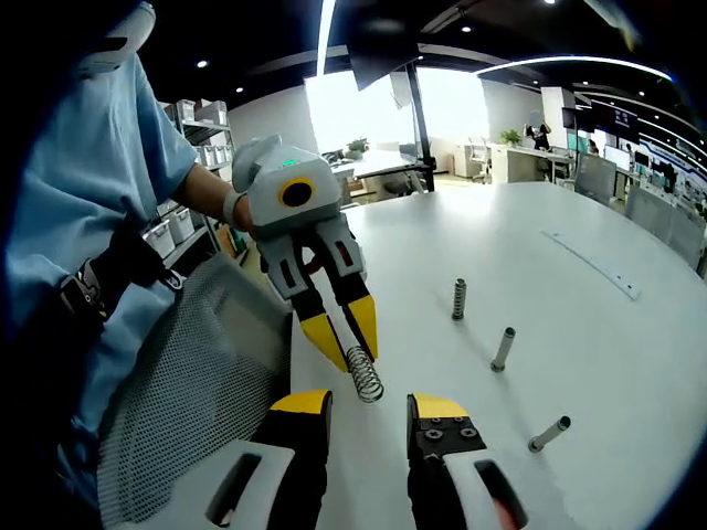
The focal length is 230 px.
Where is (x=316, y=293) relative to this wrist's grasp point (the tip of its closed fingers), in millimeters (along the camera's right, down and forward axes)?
(-41, -54, 54)

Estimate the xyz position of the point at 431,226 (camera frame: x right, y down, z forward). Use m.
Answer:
(0.164, -0.137, 0.546)

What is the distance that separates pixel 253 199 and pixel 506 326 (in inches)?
12.26

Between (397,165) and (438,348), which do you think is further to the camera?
(397,165)

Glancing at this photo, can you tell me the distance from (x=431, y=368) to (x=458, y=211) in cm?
51.1

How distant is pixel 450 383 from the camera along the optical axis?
0.722 ft

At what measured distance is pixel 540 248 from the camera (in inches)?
15.25

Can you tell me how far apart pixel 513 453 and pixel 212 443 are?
11.00 inches

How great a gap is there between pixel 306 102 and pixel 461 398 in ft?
15.916

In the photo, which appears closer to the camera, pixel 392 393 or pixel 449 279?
pixel 392 393

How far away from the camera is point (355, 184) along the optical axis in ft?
13.936

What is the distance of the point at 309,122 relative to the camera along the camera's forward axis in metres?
3.568

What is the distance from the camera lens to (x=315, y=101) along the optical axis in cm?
334.9

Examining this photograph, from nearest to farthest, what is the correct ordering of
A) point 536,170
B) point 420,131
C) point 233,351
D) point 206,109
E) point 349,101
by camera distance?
point 233,351
point 420,131
point 206,109
point 536,170
point 349,101

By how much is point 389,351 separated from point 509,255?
305 mm

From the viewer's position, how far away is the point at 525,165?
2832mm

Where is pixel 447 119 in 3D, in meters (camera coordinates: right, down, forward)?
(1.632, -3.179, 3.560)

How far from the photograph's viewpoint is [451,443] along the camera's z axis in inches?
2.59

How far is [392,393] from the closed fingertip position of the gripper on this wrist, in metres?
0.117

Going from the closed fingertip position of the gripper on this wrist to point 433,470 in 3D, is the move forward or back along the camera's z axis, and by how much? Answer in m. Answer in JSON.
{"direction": "back", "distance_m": 0.072}

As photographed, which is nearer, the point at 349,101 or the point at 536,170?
the point at 536,170

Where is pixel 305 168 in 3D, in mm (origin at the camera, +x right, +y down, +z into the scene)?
(-41, -81, 149)

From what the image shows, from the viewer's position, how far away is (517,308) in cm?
28.0

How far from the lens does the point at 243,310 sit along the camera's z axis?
12.28 inches

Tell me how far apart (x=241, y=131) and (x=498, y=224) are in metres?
4.974

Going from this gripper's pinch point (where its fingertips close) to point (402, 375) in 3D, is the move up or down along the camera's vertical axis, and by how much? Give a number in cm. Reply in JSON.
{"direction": "down", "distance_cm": 4.0}

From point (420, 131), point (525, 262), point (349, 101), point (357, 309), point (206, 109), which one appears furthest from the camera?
point (349, 101)
